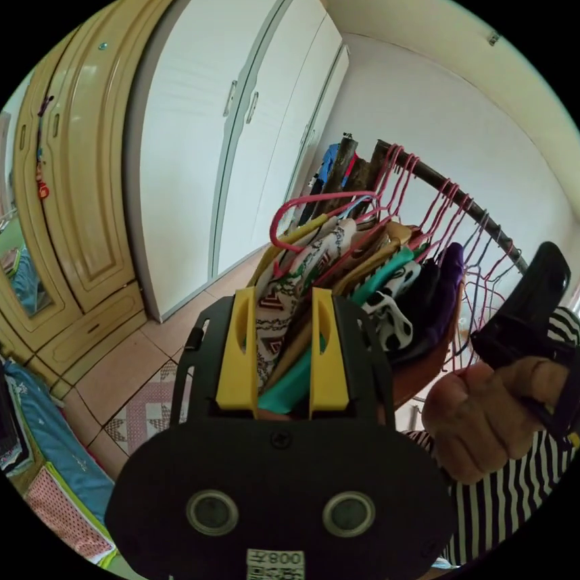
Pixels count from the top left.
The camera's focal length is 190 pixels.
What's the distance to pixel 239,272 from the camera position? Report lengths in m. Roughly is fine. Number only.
1.31

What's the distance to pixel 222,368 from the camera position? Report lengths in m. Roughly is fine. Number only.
0.07

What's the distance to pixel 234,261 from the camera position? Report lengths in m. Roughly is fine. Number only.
1.26

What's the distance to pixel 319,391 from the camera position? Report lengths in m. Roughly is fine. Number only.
0.06

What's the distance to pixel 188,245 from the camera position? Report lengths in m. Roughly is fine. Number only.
0.75

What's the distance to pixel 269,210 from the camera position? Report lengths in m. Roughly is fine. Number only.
1.32

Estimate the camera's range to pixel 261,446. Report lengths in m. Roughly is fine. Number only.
0.04

